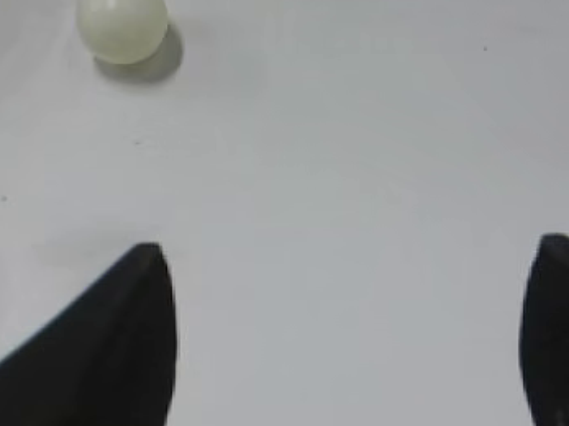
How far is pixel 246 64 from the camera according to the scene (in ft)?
1.56

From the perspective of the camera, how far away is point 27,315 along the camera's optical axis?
1.297 feet

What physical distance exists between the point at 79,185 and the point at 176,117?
64 mm

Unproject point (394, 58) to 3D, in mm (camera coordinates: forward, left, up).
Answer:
(470, -65, 92)

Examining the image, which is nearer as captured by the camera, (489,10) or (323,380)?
(323,380)

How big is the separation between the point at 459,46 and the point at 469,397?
21.7 cm

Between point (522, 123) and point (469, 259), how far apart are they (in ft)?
0.31

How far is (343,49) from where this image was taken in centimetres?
47.6

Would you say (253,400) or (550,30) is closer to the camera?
(253,400)

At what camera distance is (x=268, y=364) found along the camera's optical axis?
0.37m

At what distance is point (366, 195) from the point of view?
0.42 metres

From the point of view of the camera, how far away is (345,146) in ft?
1.43

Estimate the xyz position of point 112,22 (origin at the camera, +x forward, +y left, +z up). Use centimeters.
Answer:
(44.1, 9.3, 10.4)

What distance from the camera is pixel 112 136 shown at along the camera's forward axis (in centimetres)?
45.0

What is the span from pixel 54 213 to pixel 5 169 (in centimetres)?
4.0

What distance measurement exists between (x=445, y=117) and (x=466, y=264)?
94mm

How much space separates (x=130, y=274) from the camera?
0.359 ft

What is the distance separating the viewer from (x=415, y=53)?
47.2cm

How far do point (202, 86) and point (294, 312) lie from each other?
6.08 inches

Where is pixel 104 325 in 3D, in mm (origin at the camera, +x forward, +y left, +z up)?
(97, 20, -13)
